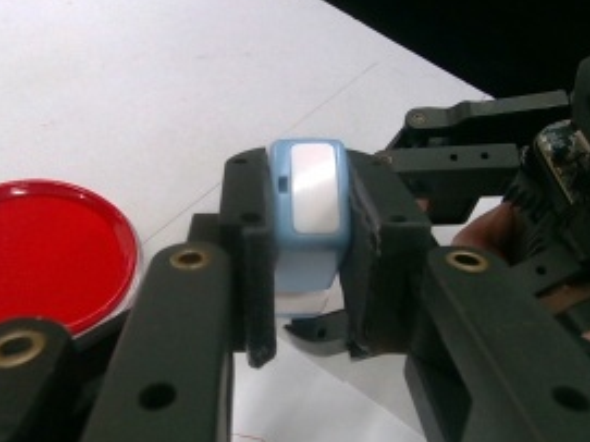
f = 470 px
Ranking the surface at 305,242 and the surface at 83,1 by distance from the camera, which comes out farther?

the surface at 83,1

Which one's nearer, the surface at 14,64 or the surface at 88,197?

the surface at 88,197

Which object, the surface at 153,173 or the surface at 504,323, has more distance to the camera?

the surface at 153,173

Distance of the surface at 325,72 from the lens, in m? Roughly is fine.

around 0.38m

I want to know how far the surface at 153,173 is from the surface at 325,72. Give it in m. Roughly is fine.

around 0.19m

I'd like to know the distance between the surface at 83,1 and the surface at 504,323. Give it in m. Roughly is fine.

around 0.36m

